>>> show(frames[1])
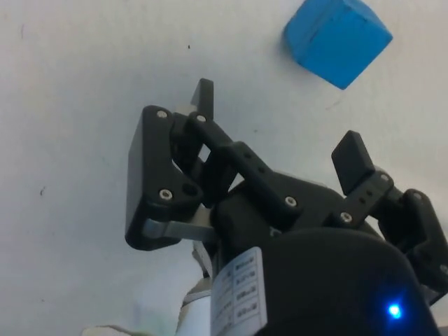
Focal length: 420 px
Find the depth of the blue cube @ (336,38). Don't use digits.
Twenty-nine centimetres
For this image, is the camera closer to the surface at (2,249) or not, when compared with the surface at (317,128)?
No
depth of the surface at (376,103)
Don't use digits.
Thirty-nine centimetres
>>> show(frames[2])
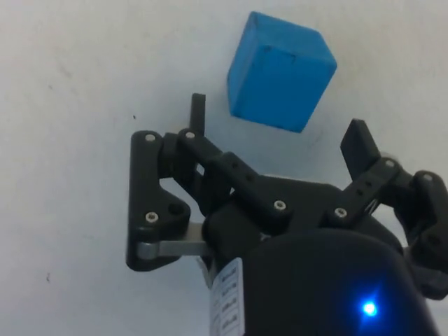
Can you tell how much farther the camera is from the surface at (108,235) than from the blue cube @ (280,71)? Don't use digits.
Sixteen centimetres
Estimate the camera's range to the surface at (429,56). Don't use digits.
Thirty centimetres
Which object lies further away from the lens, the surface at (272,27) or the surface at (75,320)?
The surface at (75,320)
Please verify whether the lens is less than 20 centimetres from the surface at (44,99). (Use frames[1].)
No
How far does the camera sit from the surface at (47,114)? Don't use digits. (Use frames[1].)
Thirty-seven centimetres
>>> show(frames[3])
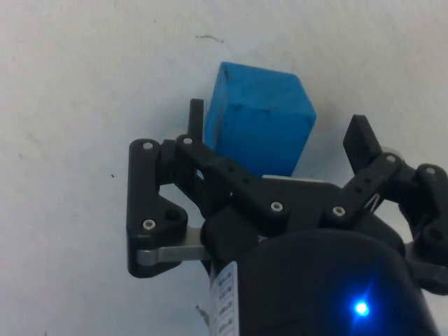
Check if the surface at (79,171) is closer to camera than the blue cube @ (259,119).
No
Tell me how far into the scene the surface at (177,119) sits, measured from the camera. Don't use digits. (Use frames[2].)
Thirty-two centimetres
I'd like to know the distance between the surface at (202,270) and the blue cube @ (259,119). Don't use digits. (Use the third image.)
Nineteen centimetres
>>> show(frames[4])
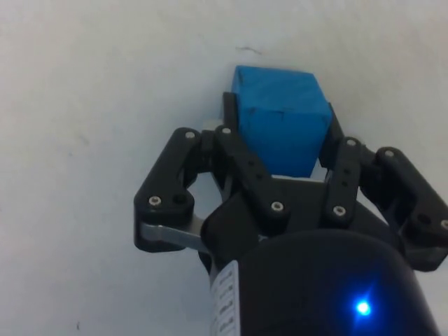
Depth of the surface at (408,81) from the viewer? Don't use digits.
Twenty-nine centimetres
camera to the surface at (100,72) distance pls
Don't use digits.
Twenty-seven centimetres
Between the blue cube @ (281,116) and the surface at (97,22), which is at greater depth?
The surface at (97,22)
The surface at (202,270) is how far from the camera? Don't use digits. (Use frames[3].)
Thirty-seven centimetres
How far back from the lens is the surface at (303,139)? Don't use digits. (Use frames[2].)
Thirty-four centimetres
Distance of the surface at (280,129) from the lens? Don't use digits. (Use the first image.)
Forty centimetres
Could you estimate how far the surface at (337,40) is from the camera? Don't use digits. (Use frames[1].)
Twenty-nine centimetres
